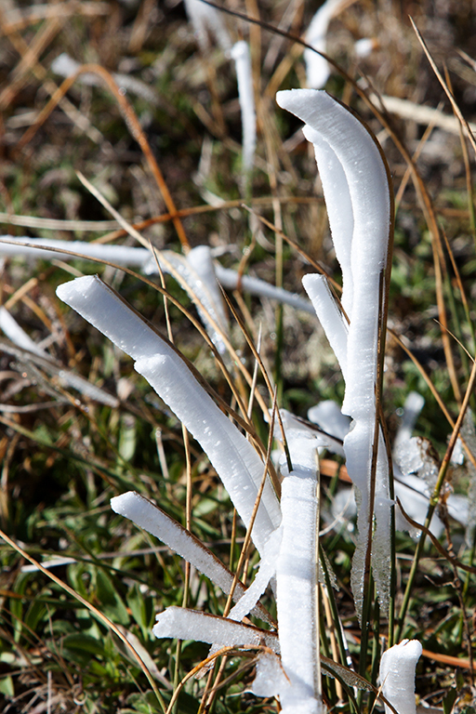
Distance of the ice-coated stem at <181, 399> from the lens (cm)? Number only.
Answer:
18.9
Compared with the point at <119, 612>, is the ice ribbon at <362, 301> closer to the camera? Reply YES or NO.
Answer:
YES
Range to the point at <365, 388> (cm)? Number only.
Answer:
19.3
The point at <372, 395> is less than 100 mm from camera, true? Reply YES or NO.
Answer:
NO
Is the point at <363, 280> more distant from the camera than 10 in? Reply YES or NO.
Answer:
NO
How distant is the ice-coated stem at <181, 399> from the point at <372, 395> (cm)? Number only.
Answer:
4.3
